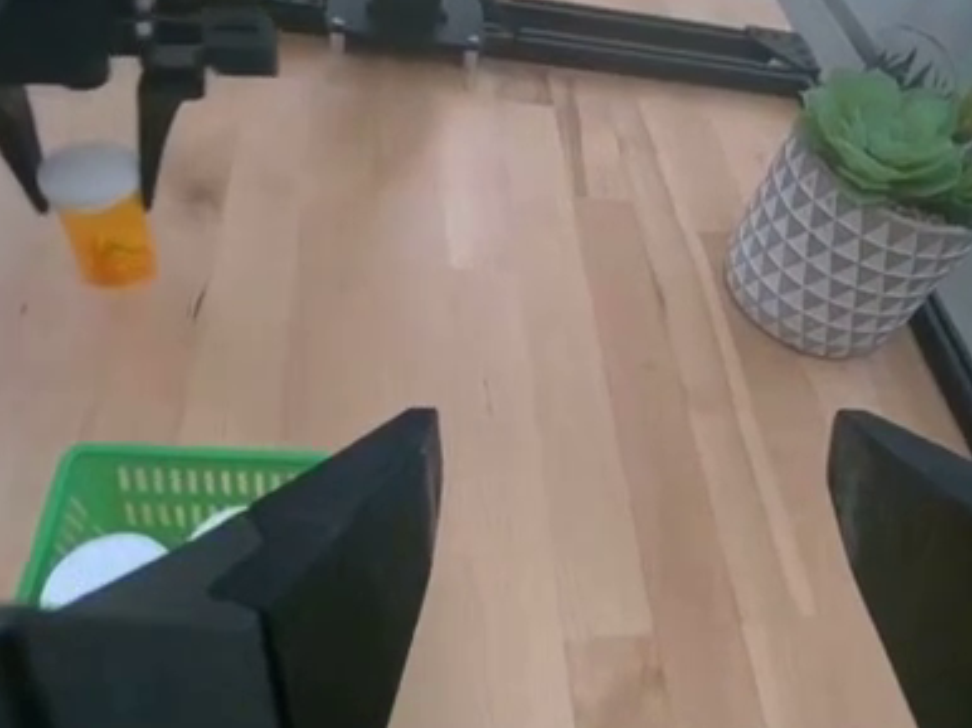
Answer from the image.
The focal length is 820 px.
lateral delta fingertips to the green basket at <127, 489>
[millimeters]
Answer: About 196 mm to the left, I think.
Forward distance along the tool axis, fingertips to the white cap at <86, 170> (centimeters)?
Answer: I'd say 30 cm.
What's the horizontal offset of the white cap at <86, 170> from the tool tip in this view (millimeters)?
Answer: It's 237 mm to the left.
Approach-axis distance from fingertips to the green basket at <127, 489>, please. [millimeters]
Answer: That'd be 210 mm.
